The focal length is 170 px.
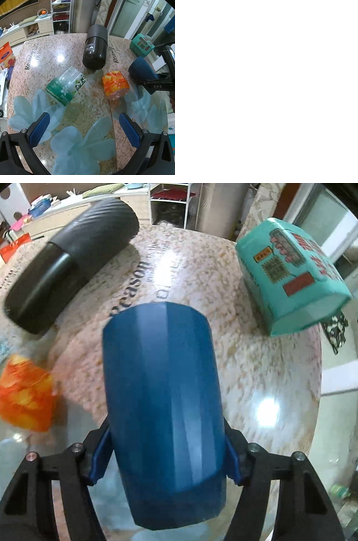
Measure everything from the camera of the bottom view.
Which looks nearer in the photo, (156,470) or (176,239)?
(156,470)

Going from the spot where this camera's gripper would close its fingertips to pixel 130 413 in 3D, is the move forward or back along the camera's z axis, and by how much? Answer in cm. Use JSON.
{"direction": "back", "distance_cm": 5.8}

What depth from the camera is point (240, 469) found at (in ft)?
0.206

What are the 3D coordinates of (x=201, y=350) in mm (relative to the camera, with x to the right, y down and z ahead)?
(11, -6, 83)

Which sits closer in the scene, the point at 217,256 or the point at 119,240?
the point at 119,240

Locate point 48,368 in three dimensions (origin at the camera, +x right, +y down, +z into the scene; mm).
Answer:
(-139, 5, 142)

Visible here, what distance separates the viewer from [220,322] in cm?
16.7

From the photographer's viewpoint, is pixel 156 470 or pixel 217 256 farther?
pixel 217 256

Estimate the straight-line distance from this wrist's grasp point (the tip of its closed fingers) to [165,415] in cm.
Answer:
6.3

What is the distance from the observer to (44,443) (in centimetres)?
12.2

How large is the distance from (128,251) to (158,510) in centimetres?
26.5

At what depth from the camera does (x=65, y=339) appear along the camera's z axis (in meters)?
0.152

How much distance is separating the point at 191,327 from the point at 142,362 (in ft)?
0.100

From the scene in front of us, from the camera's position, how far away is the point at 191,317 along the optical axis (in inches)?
3.34

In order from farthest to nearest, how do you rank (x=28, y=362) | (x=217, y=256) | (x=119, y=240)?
(x=217, y=256) → (x=119, y=240) → (x=28, y=362)

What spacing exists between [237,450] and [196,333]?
6.3 cm

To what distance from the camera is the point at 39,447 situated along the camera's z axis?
0.392ft

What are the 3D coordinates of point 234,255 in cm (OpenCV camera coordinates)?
(8.2, -15.2, 19.8)

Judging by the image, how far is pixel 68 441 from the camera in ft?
0.416

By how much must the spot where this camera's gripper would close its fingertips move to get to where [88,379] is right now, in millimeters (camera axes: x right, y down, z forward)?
(-77, -27, 17)

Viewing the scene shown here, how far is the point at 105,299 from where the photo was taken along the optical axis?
165mm

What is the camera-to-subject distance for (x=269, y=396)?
15.3 centimetres

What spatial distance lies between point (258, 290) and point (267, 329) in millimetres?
50

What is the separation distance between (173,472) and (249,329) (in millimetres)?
155

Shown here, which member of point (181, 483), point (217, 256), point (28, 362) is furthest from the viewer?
point (217, 256)

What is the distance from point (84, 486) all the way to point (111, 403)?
43mm

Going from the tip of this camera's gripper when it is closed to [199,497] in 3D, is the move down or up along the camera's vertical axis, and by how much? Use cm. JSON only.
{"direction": "down", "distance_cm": 2.4}
